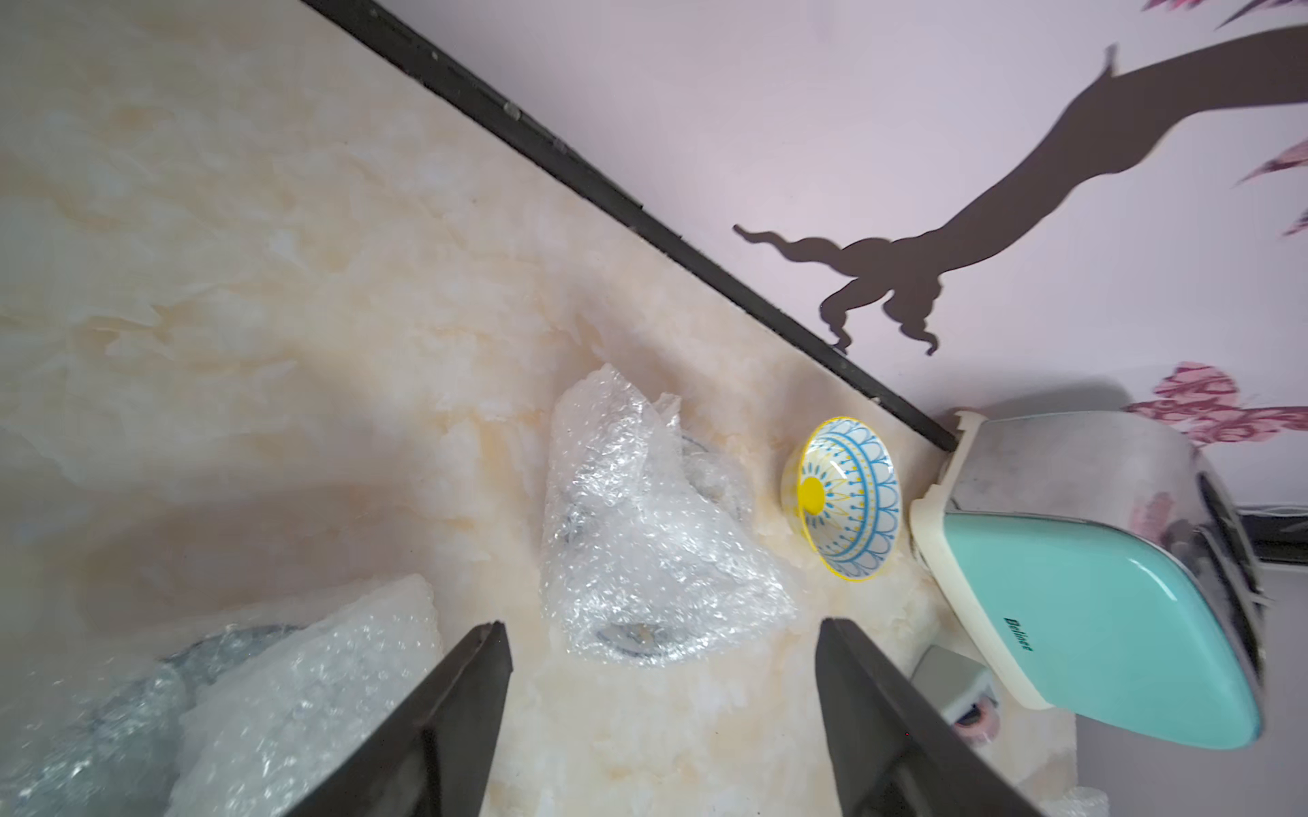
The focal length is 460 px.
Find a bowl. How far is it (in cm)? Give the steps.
Pixel: (838, 478)
Opposite edges: (804, 538), (890, 461)
Size in the image = sqrt((890 - 804)**2 + (538 - 461)**2) = 115 px
Physical size ~ 9.8 cm
Depth = focal length * physical size / size in the image = 460 * 9.8 / 115 = 39.2 cm
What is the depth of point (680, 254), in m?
0.402
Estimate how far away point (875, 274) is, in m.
0.400
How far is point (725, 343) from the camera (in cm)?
39.2
